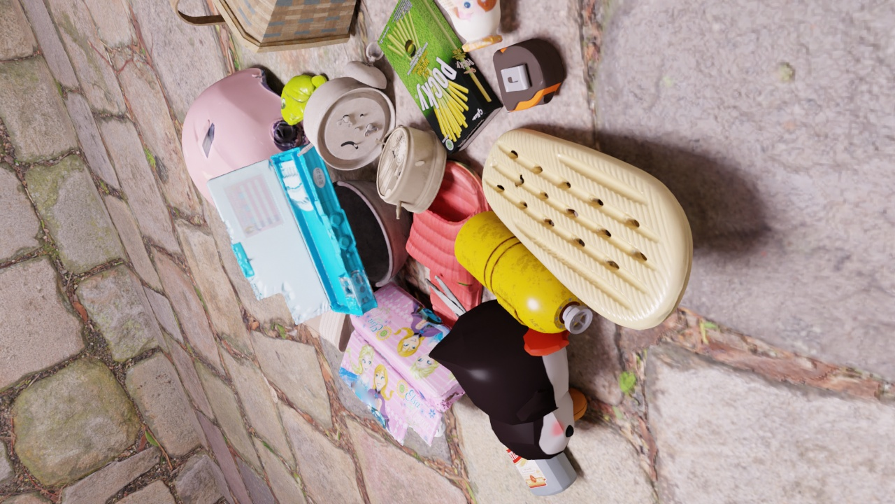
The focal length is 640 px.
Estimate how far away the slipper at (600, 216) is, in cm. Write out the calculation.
Edge pixels: (502, 134), (682, 297)
Real span across the view ≈ 20.8 cm
Apparent span = sqrt((682 - 502)^2 + (297 - 134)^2) = 243 px
Depth = focal length * real span / apparent span = 640 * 20.8 / 243 = 54.8 cm
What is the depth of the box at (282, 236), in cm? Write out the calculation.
Edge pixels: (294, 148), (360, 315)
Real span across the view ≈ 23.8 cm
Apparent span = sqrt((360 - 294)^2 + (315 - 148)^2) = 180 px
Depth = focal length * real span / apparent span = 640 * 23.8 / 180 = 84.6 cm
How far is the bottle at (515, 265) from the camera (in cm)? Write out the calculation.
Edge pixels: (465, 221), (577, 334)
Real span across the view ≈ 15.3 cm
Apparent span = sqrt((577 - 465)^2 + (334 - 221)^2) = 159 px
Depth = focal length * real span / apparent span = 640 * 15.3 / 159 = 61.6 cm
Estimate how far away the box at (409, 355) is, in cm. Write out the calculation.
Edge pixels: (377, 303), (464, 393)
Real span across the view ≈ 16.0 cm
Apparent span = sqrt((464 - 377)^2 + (393 - 303)^2) = 125 px
Depth = focal length * real span / apparent span = 640 * 16.0 / 125 = 81.9 cm
